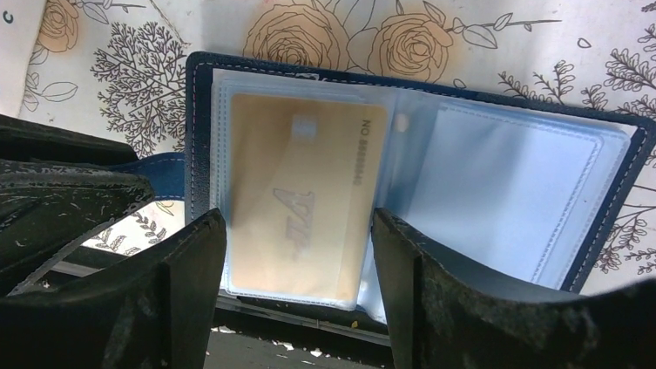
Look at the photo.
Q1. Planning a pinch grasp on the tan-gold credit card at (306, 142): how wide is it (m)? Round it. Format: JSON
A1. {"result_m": 0.05}

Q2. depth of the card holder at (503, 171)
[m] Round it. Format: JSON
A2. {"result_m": 0.13}

